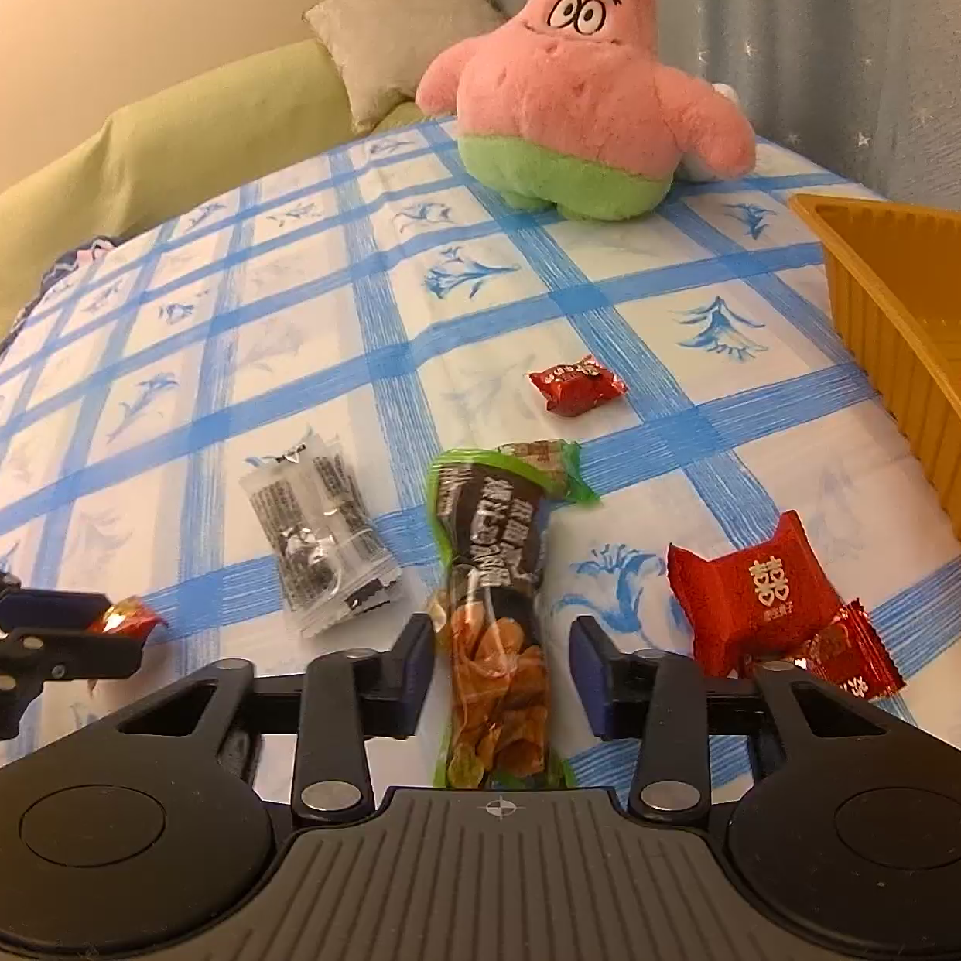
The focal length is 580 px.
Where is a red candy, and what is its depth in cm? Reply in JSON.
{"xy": [580, 386], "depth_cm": 24.2}
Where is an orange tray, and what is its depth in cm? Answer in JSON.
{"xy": [937, 295], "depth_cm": 25.7}
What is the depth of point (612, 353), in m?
0.276
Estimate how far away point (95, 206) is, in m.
1.064
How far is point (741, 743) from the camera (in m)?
0.147
